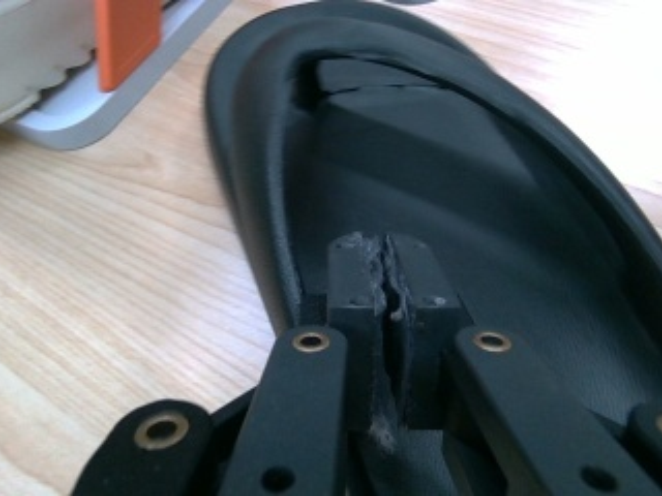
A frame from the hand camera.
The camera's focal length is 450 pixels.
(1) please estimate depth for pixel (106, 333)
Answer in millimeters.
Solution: In this image, the depth of pixel (106, 333) is roughly 158 mm.
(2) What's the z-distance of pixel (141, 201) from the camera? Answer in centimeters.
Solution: The camera sees pixel (141, 201) at a depth of 18.6 cm.
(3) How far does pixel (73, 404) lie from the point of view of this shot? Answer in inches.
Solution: From the lens, pixel (73, 404) is about 5.8 in away.
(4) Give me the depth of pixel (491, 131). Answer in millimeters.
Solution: The camera sees pixel (491, 131) at a depth of 173 mm.
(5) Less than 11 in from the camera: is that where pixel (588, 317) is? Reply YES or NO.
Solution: YES.
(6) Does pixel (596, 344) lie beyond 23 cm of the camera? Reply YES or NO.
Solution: NO.
